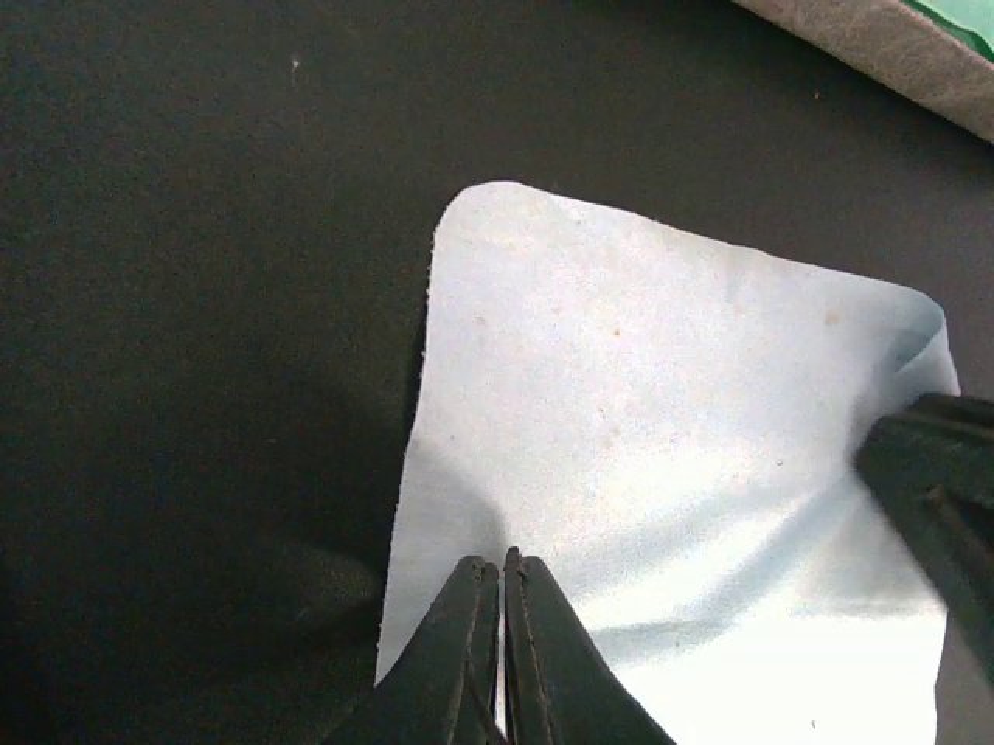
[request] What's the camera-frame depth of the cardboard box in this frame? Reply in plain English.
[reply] The distance between the lens and the cardboard box is 11.6 cm.
